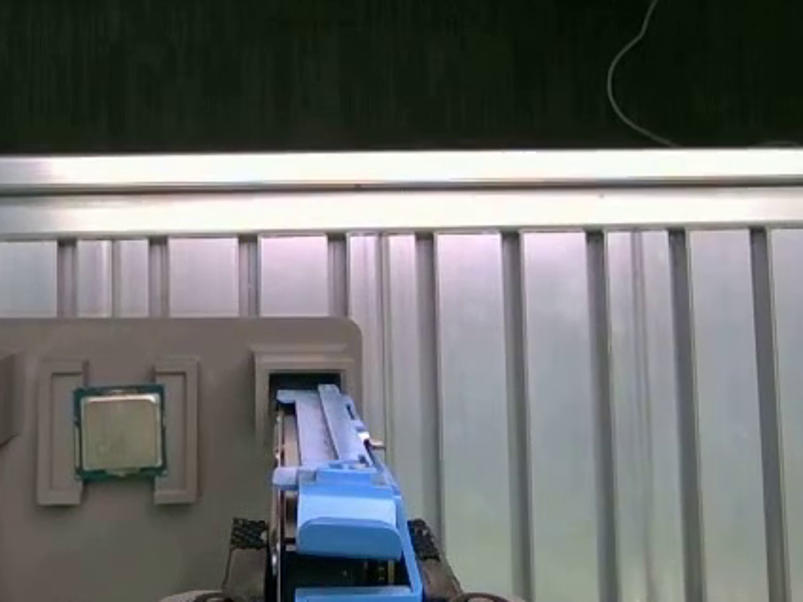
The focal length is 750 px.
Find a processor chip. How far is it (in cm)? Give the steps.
Position in the image: (120, 430)
Endpoints: (117, 387), (122, 477)
Size in the image = sqrt((122 - 117)**2 + (477 - 387)**2) = 90 px
True size ~ 3.7 cm
Distance from the camera = focal length * true size / size in the image = 750 * 3.7 / 90 = 30.8 cm
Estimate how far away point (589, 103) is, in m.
1.20
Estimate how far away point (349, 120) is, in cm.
117.4
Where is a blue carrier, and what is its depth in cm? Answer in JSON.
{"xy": [345, 523], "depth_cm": 12.7}
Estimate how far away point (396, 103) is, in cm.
118.1
